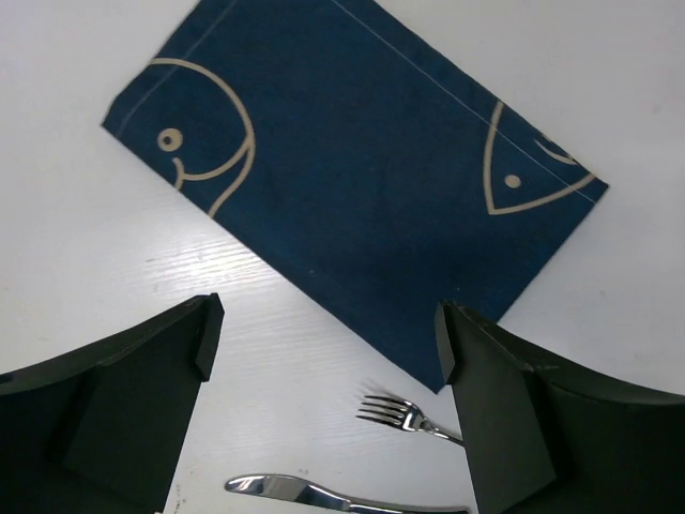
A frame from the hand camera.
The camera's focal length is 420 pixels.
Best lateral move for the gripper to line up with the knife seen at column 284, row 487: left.
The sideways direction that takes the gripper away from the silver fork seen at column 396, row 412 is left.
